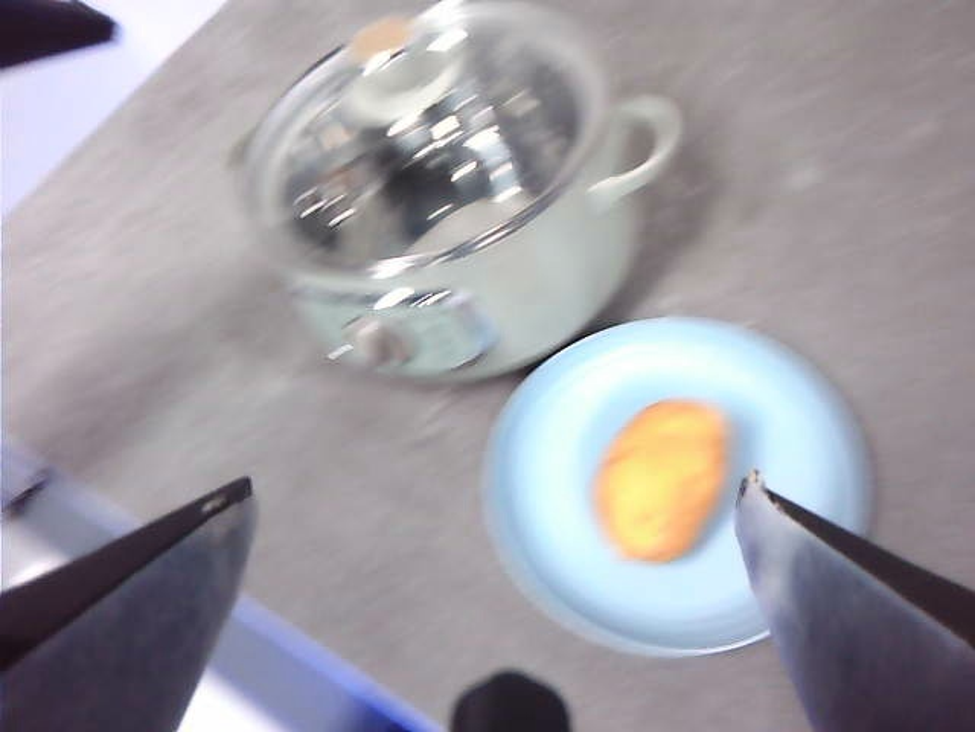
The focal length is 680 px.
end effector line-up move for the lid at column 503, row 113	Right by 4 millimetres, then up by 61 millimetres
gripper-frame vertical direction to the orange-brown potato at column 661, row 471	Down
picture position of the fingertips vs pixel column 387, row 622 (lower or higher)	Higher
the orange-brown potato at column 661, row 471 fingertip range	230 millimetres
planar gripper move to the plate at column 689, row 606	Right by 100 millimetres, then down by 178 millimetres
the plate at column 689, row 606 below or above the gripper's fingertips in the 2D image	Below
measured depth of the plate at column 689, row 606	363 millimetres
